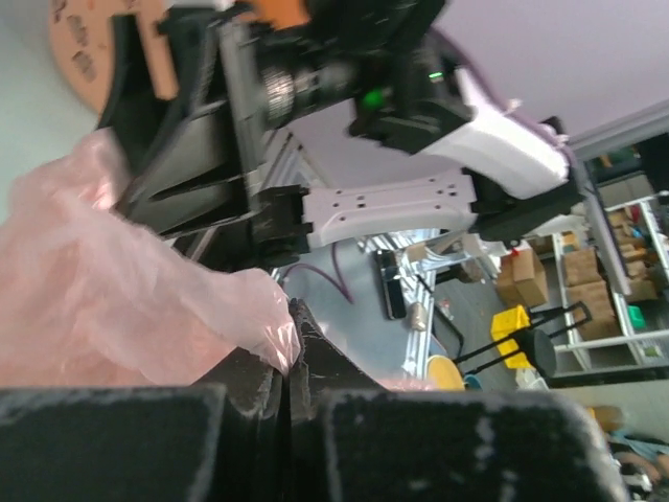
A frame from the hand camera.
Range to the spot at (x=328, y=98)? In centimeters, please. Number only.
29.1

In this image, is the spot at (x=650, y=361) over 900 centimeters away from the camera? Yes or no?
no

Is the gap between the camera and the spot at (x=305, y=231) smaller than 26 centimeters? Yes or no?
no

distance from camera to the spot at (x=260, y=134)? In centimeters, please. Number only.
24.3

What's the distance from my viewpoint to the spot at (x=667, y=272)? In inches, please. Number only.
145.1

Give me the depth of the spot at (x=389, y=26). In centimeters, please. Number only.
25.6

